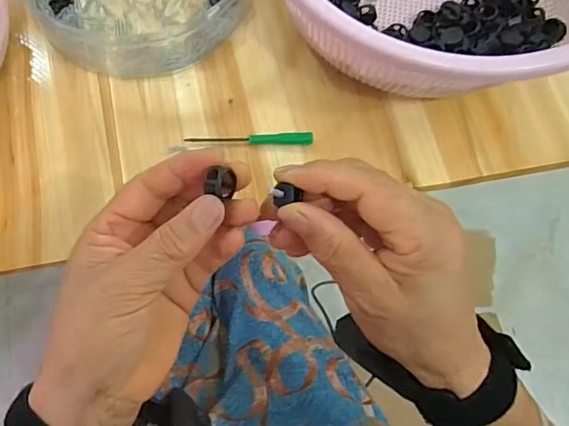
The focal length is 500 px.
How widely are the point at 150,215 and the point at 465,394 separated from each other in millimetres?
181

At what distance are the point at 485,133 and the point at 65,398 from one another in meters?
0.357

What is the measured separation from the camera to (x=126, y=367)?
0.231 metres

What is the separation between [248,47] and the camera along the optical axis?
16.59 inches

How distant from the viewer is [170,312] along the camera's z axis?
0.264 metres

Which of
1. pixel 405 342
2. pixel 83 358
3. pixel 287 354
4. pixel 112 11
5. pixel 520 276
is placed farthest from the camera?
pixel 520 276

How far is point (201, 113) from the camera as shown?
396 millimetres

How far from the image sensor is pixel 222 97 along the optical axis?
0.403m

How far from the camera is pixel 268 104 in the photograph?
407 mm

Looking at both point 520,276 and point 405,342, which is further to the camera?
point 520,276

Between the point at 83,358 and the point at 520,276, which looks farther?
the point at 520,276

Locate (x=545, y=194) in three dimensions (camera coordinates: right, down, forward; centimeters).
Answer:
(59.8, -4.7, 127.1)

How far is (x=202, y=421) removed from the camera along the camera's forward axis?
0.954 feet

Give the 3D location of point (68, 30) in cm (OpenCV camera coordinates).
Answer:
(-18.5, -15.5, 40.0)

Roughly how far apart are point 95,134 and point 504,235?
1.123 meters

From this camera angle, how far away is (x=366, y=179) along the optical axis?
0.770ft

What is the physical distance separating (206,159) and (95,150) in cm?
17.2

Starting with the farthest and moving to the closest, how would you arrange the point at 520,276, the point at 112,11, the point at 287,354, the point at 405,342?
the point at 520,276 > the point at 287,354 > the point at 112,11 > the point at 405,342

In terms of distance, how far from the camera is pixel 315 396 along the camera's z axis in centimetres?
54.7

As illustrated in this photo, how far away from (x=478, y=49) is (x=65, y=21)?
0.333 m

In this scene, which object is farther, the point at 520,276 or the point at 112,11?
the point at 520,276

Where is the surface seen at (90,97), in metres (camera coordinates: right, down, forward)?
(-0.162, -0.095, 0.391)

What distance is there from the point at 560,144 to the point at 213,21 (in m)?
0.292
